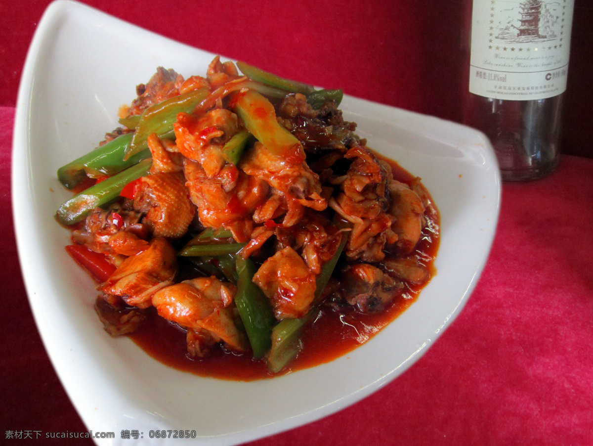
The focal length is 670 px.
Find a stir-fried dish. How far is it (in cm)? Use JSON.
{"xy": [243, 216], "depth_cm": 35.1}
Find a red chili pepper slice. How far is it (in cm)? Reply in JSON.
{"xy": [91, 261], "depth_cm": 37.2}
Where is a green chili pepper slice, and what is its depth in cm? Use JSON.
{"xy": [296, 326], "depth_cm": 34.2}
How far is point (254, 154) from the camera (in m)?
0.342
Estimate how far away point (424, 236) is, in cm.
39.0
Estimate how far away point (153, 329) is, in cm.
35.3
